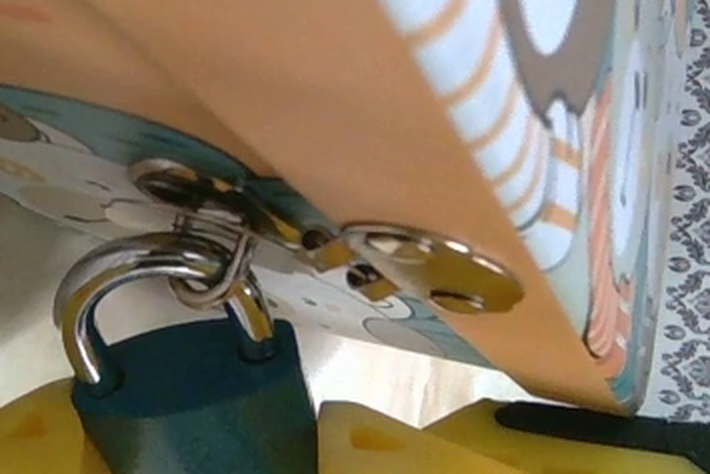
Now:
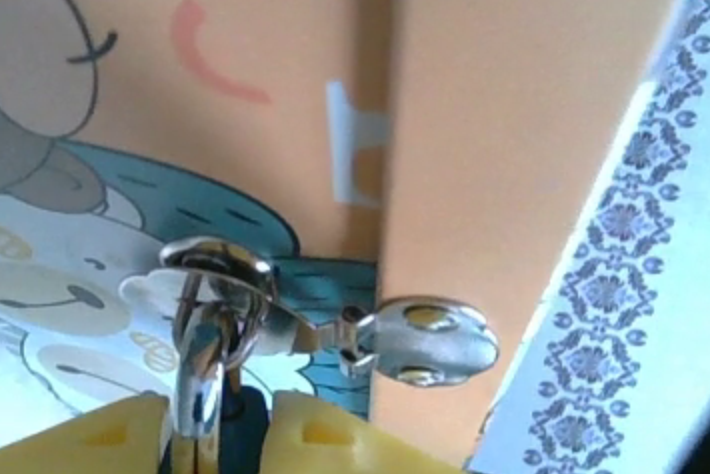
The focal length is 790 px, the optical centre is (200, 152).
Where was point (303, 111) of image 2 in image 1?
moved
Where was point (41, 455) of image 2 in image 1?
on the gripper
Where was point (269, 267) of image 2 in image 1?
moved
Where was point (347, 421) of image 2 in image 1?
moved
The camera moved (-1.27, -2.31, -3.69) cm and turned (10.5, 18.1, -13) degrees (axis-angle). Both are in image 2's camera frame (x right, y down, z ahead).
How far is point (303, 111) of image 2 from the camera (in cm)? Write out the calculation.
Match in image 1: it moved, so can't triangulate
Estimated depth ≈ 6.0 cm
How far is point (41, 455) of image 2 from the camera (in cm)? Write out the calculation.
Match in image 1: it moves with the camera, so can't triangulate
Estimated depth ≈ 7.6 cm
